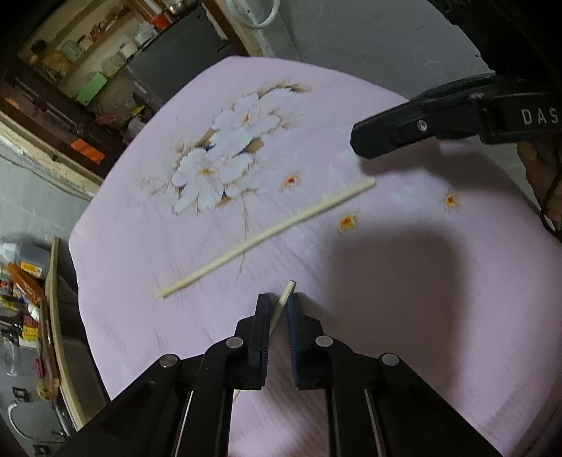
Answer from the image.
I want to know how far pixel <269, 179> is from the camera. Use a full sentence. From where the picture was taken, pixel <269, 179> is about 17 cm away.
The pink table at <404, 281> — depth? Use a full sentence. Relative to the camera, the pink table at <404, 281> sits at a depth of 12 cm.
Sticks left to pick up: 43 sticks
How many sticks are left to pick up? There are 43 sticks left to pick up.
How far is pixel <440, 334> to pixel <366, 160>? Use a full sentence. Pixel <440, 334> and pixel <366, 160> are 13 cm apart.
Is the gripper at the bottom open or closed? It is nearly closed, with a thin stick between its fingers.
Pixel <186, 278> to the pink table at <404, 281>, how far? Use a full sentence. Going straight from pixel <186, 278> to the pink table at <404, 281> covers 17 cm.
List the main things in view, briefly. Two thin sticks, a table, black gripper parts, cluttered shelves
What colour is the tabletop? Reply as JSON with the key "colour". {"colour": "pink"}
